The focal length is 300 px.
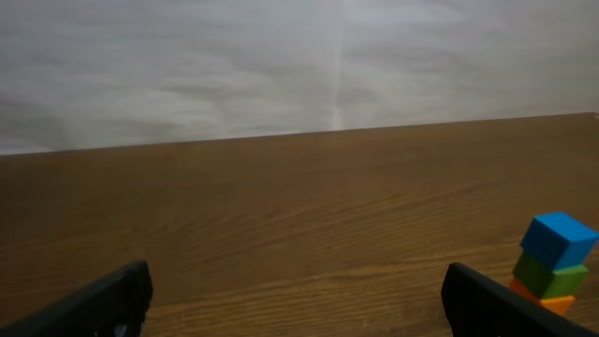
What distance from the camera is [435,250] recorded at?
35.7 centimetres

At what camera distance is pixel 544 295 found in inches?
8.65

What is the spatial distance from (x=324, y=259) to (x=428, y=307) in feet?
0.369

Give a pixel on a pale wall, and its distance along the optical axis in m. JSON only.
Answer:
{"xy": [281, 65], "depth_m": 0.596}

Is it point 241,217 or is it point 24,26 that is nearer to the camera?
point 241,217

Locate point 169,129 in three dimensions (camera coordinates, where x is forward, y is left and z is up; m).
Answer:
(0.606, 0.246, 0.079)

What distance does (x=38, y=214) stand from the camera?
0.403m

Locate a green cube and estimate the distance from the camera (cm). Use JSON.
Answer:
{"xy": [549, 277], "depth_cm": 21.4}

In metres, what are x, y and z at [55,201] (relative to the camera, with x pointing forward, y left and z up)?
(0.430, 0.339, -0.046)

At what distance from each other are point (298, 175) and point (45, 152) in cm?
48.1

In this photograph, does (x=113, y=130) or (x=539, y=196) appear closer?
(x=539, y=196)

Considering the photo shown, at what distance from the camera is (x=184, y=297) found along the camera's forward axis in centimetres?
29.6

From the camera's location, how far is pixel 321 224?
399 millimetres

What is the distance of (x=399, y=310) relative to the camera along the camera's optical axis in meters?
0.287

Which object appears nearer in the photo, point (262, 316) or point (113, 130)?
point (262, 316)

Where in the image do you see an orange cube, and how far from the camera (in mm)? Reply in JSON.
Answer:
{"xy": [559, 303], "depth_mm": 222}

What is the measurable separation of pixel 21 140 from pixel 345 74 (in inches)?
24.93

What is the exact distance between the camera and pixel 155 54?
538mm

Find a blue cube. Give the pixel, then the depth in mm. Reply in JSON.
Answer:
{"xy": [559, 239], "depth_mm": 205}

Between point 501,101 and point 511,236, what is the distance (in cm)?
51.6

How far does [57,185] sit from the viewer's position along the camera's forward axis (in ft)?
1.525
